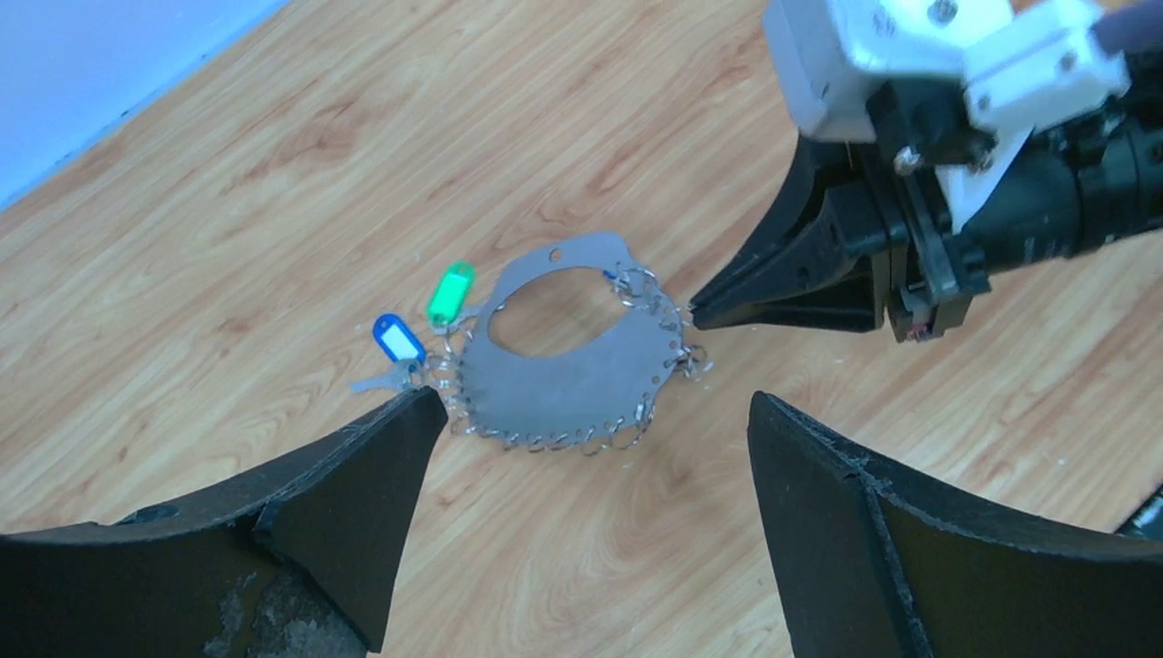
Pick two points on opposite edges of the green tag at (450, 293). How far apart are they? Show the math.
Actual span: about 5.2 cm
Edges: (433, 329), (467, 261)
Apparent span = sqrt((467 - 433)^2 + (329 - 261)^2) = 76 px
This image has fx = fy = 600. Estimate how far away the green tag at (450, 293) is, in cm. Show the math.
Distance from the camera = focal length * actual span / apparent span = 600 * 5.2 / 76 = 41.1 cm
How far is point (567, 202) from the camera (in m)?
0.423
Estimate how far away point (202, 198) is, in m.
0.471
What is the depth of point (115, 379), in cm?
43.0
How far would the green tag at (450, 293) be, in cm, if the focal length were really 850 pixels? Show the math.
Distance from the camera = focal length * actual span / apparent span = 850 * 5.2 / 76 = 58.2 cm
